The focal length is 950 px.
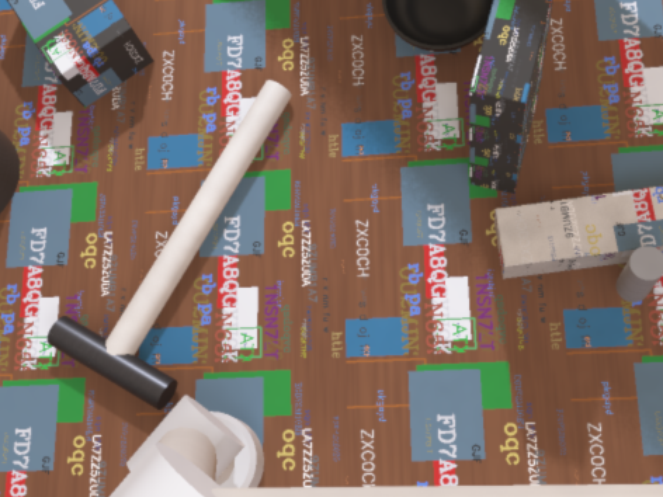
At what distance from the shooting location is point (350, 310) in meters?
0.766

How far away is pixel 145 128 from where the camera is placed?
83.8cm

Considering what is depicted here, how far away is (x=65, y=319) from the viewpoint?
0.776 m

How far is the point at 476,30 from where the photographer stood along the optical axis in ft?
2.651

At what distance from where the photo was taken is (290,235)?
31.15 inches

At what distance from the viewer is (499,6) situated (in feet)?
2.063
